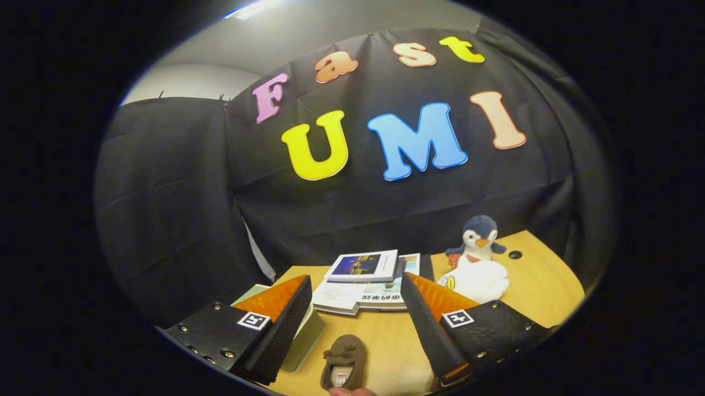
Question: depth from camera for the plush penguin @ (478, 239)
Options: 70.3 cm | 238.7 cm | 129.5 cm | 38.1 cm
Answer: 38.1 cm

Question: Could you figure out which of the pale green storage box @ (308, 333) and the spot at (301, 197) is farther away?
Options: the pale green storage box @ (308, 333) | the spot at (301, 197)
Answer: the spot at (301, 197)

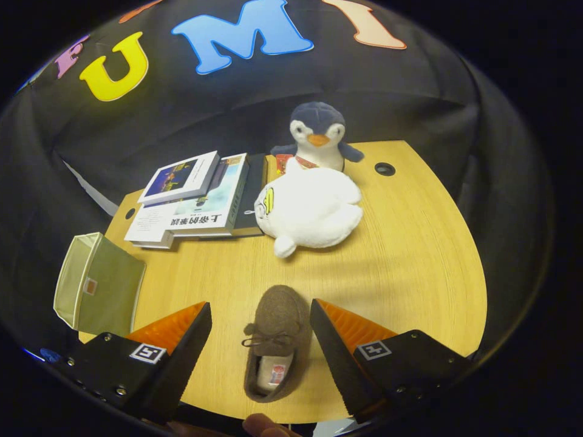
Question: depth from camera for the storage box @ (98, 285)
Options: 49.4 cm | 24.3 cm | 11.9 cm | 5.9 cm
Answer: 24.3 cm

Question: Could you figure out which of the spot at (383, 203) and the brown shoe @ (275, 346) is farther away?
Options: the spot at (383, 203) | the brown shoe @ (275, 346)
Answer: the spot at (383, 203)

